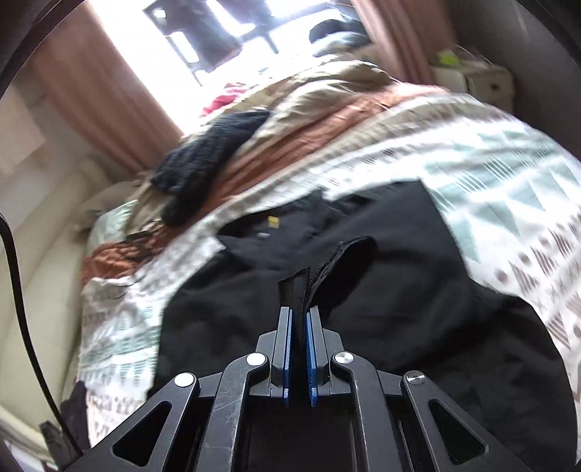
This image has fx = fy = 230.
Distance of the small yellow tag near (273, 220) from the lens?
18.6in
In this picture, how far from the camera is the spot at pixel (236, 292)?
14.0in
What's the depth of the spot at pixel (132, 256) in this frame?
29.9in
Is the camera closer to the spot at pixel (354, 370) than to the spot at pixel (160, 253)?
Yes
The spot at pixel (275, 217) vs the spot at pixel (457, 384), which is nearer the lens?
The spot at pixel (457, 384)
Estimate the camera's range to the spot at pixel (191, 343).
13.1in
what's the real distance the small yellow tag near (273, 220) to the spot at pixel (160, 253)
18.2in
How far is the spot at pixel (191, 343) from the spot at pixel (457, 384)?
14.9in
